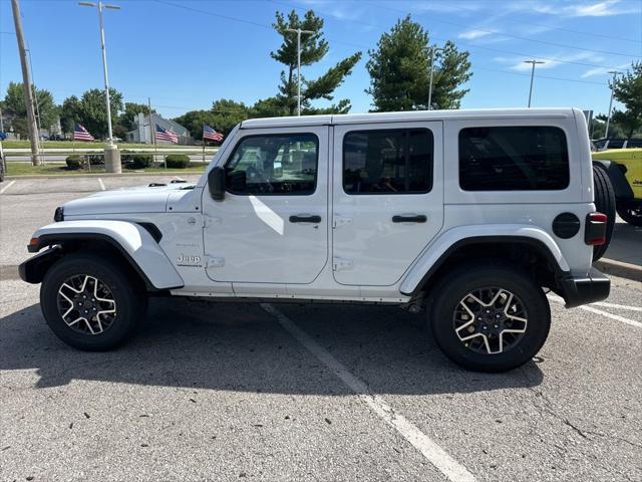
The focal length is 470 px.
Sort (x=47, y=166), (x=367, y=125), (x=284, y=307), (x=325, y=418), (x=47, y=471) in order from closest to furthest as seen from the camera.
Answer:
(x=47, y=471), (x=325, y=418), (x=367, y=125), (x=284, y=307), (x=47, y=166)

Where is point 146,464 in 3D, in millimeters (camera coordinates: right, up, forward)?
(-936, -1200, 2523)

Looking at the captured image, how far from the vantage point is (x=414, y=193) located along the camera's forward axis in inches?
136

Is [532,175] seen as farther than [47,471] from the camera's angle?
Yes

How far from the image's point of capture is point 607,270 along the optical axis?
6.33 meters

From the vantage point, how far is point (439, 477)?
242 centimetres

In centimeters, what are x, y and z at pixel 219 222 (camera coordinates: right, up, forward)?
(-80, 15, 368)

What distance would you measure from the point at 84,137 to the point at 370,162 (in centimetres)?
2729

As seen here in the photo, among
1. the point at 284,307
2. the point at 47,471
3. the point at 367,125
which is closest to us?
the point at 47,471

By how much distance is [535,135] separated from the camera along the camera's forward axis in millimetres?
3359

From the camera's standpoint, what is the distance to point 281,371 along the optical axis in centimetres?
356

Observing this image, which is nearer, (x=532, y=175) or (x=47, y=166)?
(x=532, y=175)

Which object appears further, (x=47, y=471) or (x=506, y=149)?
(x=506, y=149)

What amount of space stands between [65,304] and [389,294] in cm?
264

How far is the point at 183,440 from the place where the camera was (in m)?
2.73

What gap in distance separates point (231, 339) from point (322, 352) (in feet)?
2.77

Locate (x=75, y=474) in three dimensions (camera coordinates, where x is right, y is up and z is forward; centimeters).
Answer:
(-128, -121, 244)

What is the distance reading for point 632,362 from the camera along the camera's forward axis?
3.71 metres

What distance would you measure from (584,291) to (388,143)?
176 centimetres

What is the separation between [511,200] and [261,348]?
7.51 ft

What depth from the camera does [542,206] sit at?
335cm

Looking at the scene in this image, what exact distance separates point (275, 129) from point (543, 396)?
272 centimetres

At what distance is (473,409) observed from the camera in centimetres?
306
